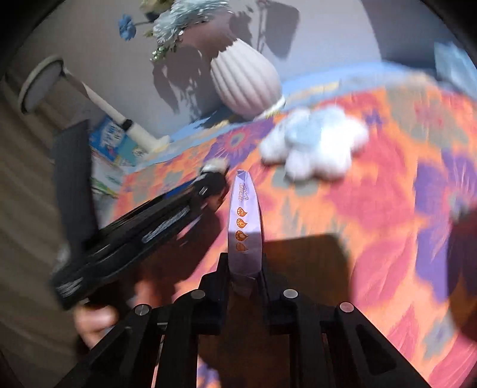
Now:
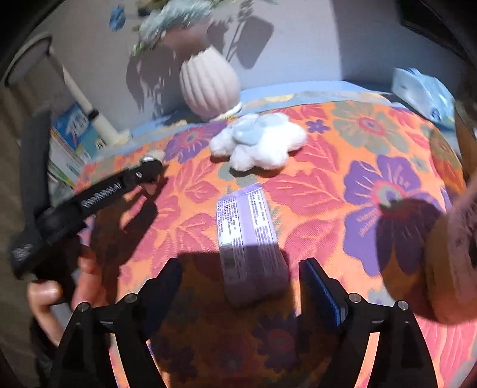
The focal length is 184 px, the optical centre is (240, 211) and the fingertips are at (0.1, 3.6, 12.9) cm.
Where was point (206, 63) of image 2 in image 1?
[237, 57]
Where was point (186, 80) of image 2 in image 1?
[220, 79]
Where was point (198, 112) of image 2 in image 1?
[239, 111]
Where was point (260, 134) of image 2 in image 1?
[317, 134]
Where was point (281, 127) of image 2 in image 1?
[340, 126]
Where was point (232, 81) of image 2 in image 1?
[270, 73]
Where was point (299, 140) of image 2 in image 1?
[361, 139]
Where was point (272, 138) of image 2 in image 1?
[332, 139]
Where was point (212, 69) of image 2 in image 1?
[245, 63]
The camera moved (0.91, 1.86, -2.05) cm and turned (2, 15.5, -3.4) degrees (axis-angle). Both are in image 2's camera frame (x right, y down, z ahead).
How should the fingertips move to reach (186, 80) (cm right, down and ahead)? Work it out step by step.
Same point in image 1: (220, 79)
Lens distortion: too large to triangulate
Depth by eye: about 20.9 cm
Right of the camera: about -7.8 cm
Down from the camera: about -18.9 cm
Offset = (right, down, depth) - fingertips = (-7.8, -18.9, 20.9) - (0.1, 3.6, 12.9) = (-7.9, -22.5, 8.0) cm
If I closed now, would that point be between the fingertips? no
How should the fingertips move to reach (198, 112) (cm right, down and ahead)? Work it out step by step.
Same point in image 1: (239, 111)
Lens distortion: too large to triangulate
Depth by eye: about 25.7 cm
Right of the camera: about -6.8 cm
Down from the camera: about -15.7 cm
Offset = (right, down, depth) - fingertips = (-6.8, -15.7, 25.7) - (0.1, 3.6, 12.9) = (-6.9, -19.3, 12.8) cm
If I closed now, would that point be between the fingertips? no
